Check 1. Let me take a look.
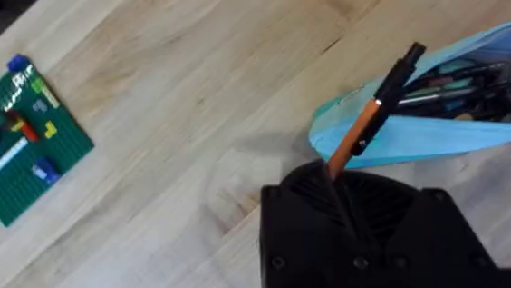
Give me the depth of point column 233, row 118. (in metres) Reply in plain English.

Looks like 0.419 m.

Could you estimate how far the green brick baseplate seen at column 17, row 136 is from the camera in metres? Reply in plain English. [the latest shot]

Somewhere near 0.442 m.

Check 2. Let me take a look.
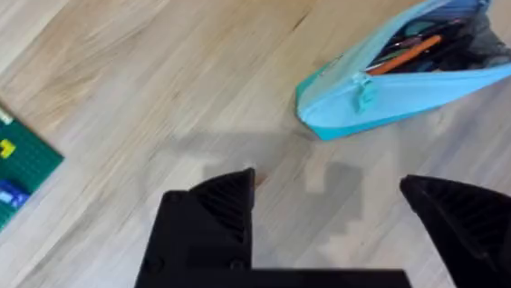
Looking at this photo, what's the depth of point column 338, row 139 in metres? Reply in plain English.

Around 0.404 m.

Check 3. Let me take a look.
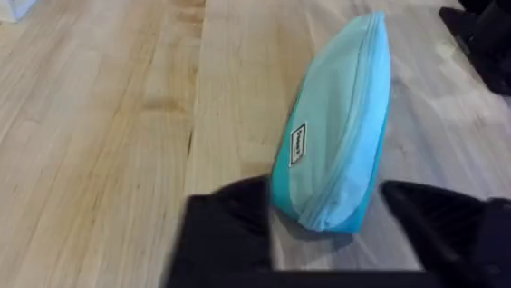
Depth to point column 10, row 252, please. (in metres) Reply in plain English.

Somewhere near 0.206 m.

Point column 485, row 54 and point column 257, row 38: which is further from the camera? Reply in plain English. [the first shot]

Point column 257, row 38, I'd say.

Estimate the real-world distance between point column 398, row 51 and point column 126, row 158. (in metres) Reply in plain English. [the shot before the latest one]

roughly 0.341 m

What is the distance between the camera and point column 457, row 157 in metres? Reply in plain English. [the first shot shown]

Somewhere near 0.386 m.

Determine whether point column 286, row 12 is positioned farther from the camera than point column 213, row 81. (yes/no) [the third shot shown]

yes

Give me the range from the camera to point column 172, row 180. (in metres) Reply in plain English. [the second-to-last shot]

The camera is 0.391 m from point column 172, row 180.

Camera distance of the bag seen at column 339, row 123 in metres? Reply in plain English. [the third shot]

The depth is 0.207 m.

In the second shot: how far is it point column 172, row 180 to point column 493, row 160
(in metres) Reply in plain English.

Close to 0.395 m.

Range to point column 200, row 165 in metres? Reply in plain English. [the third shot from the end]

Roughly 0.417 m.

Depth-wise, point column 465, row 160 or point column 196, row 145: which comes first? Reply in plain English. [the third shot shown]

point column 196, row 145

